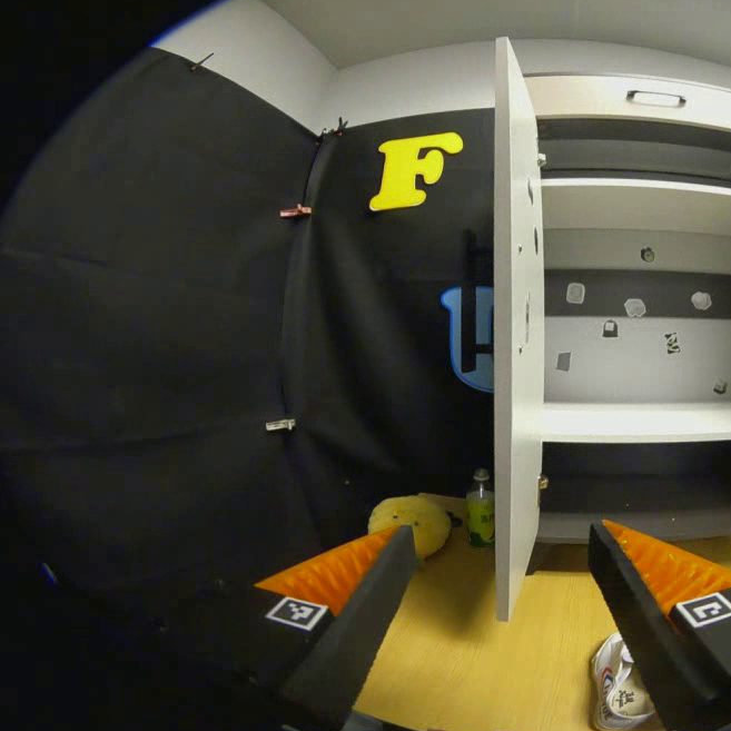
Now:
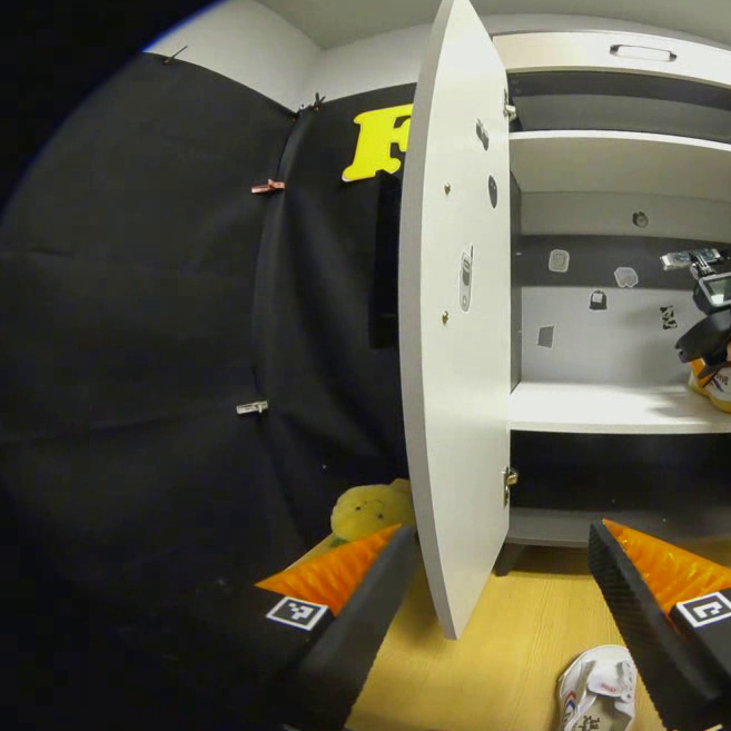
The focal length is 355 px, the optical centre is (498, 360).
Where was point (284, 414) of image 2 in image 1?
[310, 431]
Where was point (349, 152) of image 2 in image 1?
[376, 182]
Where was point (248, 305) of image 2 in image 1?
[278, 325]
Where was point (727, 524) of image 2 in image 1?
[727, 521]
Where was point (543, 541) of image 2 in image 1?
[565, 539]
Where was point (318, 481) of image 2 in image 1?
[341, 495]
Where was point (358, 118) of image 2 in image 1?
[383, 147]
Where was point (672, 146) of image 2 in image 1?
[678, 193]
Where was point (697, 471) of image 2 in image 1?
[699, 478]
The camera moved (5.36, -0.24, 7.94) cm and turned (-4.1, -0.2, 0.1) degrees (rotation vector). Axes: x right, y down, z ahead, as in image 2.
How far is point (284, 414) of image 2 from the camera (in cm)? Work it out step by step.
Match in image 1: (310, 431)
Lens distortion: too large to triangulate
Estimated depth ≈ 86.2 cm
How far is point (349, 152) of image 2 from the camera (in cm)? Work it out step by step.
Match in image 1: (376, 182)
Lens distortion: too large to triangulate
Estimated depth ≈ 82.2 cm
